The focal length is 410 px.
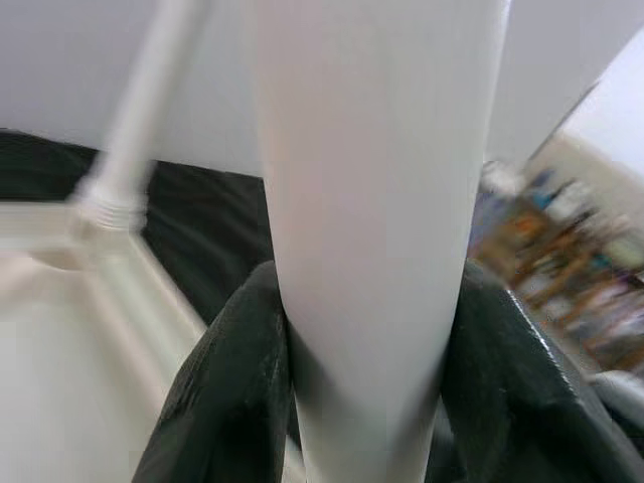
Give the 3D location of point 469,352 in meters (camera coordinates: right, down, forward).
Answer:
(0.023, 0.018, 0.065)

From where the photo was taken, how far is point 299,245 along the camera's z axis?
0.064m

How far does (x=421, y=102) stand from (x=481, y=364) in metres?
0.040

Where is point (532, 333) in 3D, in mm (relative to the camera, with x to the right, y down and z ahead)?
(32, 14, 62)

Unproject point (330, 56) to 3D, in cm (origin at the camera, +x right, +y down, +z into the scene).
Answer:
(0.1, -2.5, 5.4)

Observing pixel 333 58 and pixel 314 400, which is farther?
pixel 314 400

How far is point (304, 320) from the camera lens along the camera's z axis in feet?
0.224

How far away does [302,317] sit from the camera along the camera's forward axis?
0.224ft

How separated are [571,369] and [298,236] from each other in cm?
4.4

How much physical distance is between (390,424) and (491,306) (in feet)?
0.090

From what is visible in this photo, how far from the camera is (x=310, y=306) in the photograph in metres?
0.067

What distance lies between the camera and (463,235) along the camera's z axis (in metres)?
0.065

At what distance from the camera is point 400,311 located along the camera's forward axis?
6.3cm

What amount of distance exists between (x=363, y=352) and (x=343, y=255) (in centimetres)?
1.7

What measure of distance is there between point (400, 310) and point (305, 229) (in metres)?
0.019

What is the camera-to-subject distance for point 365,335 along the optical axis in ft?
0.213

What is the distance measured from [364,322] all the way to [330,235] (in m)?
0.015

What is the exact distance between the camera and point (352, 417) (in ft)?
0.237

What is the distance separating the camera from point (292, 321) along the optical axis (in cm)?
7.1
